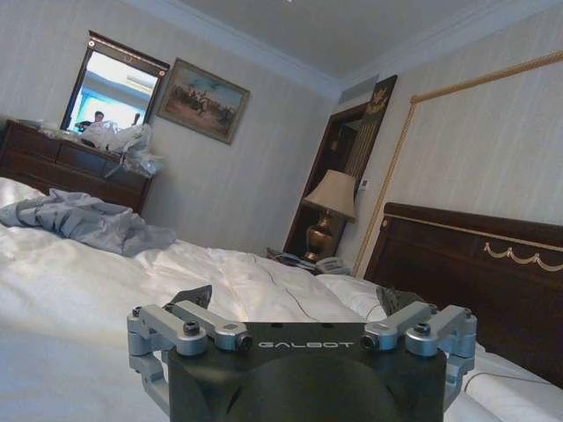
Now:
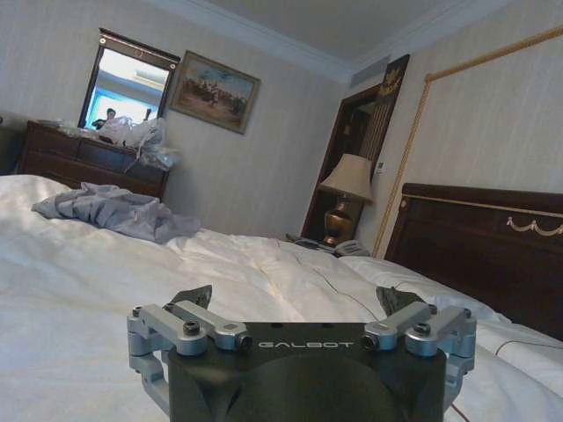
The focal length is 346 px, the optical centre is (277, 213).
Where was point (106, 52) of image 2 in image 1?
[95, 55]
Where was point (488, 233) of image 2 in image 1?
[466, 258]
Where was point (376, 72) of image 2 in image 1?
[365, 90]
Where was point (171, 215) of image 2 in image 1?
[144, 226]
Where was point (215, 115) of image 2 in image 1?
[202, 124]
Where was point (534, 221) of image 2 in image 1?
[510, 249]
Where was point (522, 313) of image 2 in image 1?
[496, 341]
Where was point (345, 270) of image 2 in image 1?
[320, 290]
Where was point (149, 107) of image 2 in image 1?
[138, 112]
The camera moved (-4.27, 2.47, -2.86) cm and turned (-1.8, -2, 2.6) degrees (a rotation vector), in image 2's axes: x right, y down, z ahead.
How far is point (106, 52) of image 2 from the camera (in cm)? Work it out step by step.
Same point in image 1: (95, 55)
Lens distortion: small
Without the rotation = (95, 55) rotated by (1.8, 2, -2.6) degrees = (101, 53)
Shift in x = 101 - 106 = -5 px, too small to triangulate
Depth ≈ 326.4 cm
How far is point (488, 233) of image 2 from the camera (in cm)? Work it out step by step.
Same point in image 1: (466, 258)
Lens distortion: small
Without the rotation = (466, 258) rotated by (1.8, 2, -2.6) degrees = (483, 239)
Shift in y = 239 - 233 = 6 px, too small to triangulate
Depth ≈ 159.3 cm
